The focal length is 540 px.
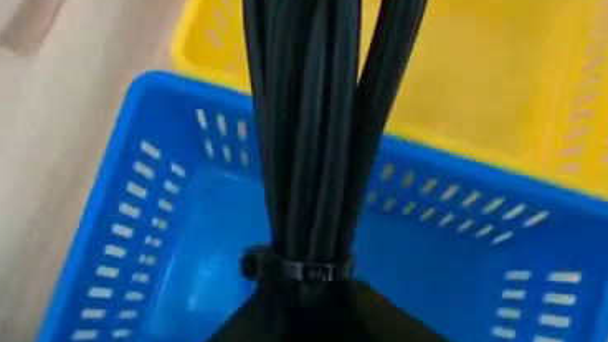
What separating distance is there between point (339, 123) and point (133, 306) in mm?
128

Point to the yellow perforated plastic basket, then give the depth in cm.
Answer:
(562, 61), 22.9 cm

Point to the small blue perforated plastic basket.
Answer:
[233,243]

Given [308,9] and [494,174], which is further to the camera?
[494,174]

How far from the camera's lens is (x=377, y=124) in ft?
0.328

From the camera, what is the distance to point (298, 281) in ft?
0.308

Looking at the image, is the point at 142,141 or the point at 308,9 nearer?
the point at 308,9

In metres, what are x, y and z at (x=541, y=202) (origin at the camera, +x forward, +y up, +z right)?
(0.165, -0.010, 0.071)

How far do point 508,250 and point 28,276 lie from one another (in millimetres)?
187

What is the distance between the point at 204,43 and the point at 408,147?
0.075 meters

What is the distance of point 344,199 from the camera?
9.9cm

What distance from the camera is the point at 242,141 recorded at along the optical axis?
0.615 feet

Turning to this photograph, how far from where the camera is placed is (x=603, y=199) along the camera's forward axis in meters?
0.160

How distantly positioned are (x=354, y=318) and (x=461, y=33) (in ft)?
0.575

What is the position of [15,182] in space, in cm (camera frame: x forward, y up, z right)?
(21.5, -0.5, -12.0)

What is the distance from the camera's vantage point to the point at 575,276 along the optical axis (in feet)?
0.541

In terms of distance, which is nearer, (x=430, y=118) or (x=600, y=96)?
(x=600, y=96)

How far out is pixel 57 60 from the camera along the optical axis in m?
0.228

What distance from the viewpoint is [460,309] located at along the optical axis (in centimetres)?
20.5
